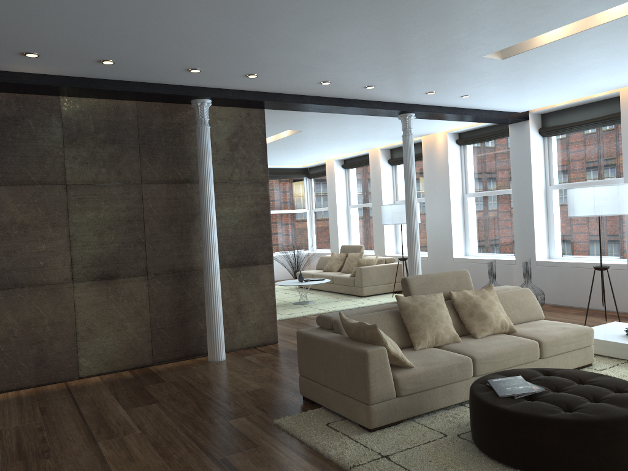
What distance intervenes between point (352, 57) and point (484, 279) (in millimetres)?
5681

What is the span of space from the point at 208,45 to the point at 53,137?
2079 millimetres

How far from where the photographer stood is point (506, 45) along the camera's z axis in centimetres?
500

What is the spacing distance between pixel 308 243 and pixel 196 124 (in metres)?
9.14

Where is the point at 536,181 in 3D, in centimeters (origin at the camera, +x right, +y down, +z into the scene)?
(353, -85, 862)

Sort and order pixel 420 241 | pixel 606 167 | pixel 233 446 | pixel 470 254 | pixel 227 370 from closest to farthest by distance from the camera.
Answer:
pixel 233 446, pixel 227 370, pixel 606 167, pixel 470 254, pixel 420 241

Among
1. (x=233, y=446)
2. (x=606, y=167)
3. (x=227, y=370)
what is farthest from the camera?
(x=606, y=167)

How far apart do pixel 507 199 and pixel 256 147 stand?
4926 mm

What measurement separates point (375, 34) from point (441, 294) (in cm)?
229

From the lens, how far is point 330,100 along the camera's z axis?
6661mm

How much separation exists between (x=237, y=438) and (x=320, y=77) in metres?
3.69

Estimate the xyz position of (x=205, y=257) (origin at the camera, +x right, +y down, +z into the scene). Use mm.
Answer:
(-1196, 247, 6010)

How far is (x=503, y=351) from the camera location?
4365mm

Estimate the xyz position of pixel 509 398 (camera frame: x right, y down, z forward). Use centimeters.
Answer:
(117, 98, 325)

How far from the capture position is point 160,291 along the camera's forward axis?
6.02 m

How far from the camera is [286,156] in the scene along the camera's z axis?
39.9 feet

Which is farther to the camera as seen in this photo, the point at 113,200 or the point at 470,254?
the point at 470,254

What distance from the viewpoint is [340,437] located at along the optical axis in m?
3.66

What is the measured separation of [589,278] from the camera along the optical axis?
25.7ft

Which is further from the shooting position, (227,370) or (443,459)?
(227,370)

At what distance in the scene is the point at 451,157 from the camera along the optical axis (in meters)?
10.1

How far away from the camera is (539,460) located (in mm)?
2945
